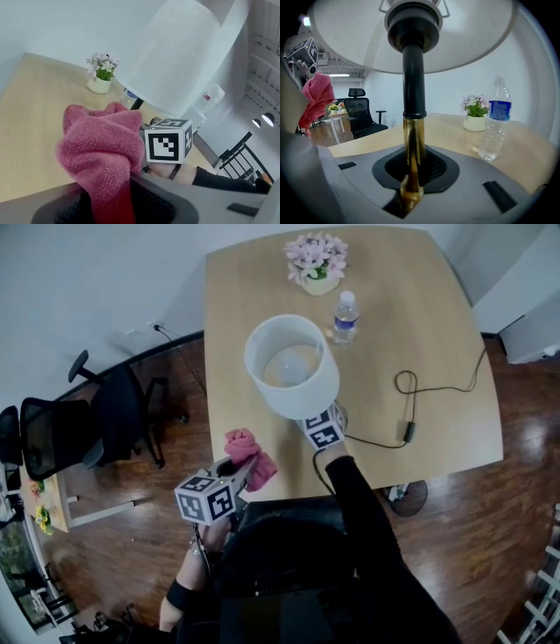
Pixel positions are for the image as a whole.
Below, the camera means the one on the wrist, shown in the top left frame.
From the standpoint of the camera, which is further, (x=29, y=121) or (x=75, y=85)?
(x=75, y=85)

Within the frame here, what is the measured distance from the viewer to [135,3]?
0.71 metres

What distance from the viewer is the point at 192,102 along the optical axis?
1761 mm

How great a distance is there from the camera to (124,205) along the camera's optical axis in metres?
0.08

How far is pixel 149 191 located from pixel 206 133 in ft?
17.75

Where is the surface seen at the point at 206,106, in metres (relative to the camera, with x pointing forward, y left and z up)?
(1.777, -1.001, 0.088)

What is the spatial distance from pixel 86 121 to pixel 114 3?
3.042 feet

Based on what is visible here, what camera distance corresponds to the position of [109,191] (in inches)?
2.85

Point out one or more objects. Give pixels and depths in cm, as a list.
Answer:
- bunched pink cloth (101, 147): 7.9 cm

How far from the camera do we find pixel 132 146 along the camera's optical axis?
9.0cm

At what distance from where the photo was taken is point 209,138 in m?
4.69

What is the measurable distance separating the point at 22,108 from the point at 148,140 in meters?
0.35

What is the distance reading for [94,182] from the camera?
0.232 feet

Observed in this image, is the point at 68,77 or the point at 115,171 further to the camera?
the point at 68,77

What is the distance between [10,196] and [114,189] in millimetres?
211

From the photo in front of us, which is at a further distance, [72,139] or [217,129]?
[217,129]

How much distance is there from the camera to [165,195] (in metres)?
0.07

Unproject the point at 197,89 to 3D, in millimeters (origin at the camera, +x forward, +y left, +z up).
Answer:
(1588, -774, 286)
